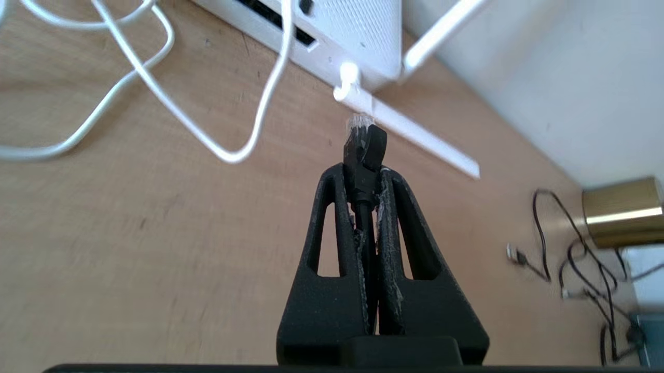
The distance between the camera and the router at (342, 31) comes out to 22.3cm.
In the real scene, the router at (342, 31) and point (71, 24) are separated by 14.7cm, point to point.
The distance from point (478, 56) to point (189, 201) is 35.2cm.
